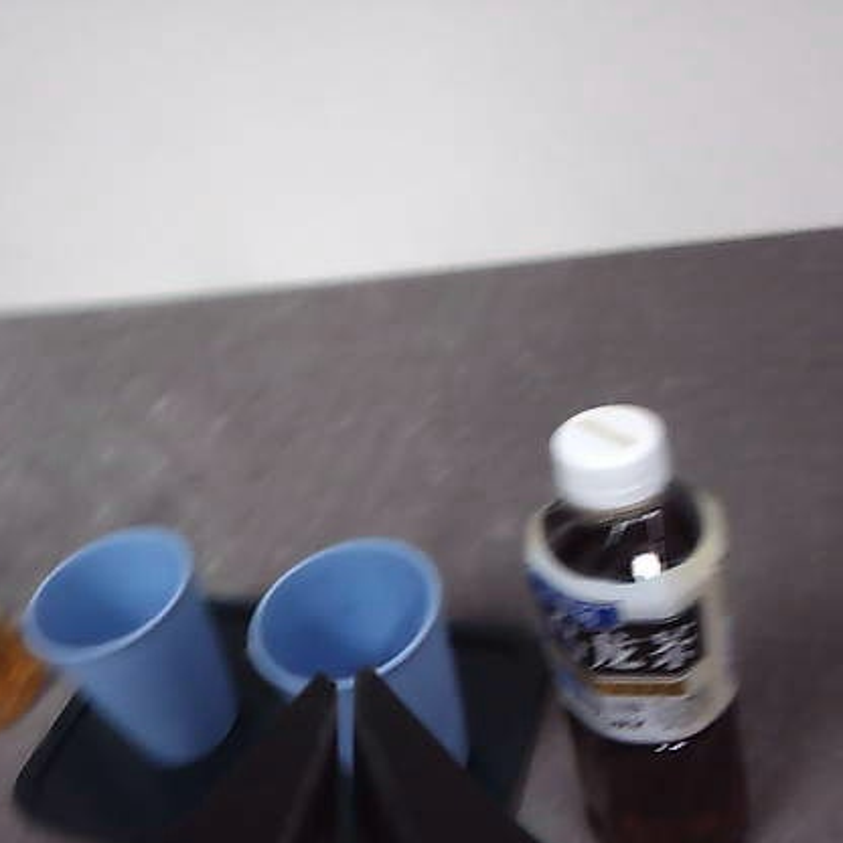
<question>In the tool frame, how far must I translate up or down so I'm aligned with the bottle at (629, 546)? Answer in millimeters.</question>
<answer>The TCP, moving up or down in the end effector's frame to center on the bottle at (629, 546), needs to go 46 mm down.</answer>
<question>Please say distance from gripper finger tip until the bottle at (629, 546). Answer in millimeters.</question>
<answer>178 mm.</answer>
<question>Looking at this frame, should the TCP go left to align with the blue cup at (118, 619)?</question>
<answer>Yes.</answer>
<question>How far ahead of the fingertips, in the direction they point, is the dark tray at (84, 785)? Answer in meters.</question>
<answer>The dark tray at (84, 785): 0.292 m.</answer>
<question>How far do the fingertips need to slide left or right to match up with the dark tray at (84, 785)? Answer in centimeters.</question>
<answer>Roughly 13.6 cm to the left.</answer>
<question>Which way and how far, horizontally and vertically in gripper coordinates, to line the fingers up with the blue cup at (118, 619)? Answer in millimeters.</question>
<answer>It's 117 mm to the left and 168 mm down in the gripper's frame.</answer>
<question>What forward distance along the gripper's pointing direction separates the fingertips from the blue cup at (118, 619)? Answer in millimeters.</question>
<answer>Something like 318 mm.</answer>
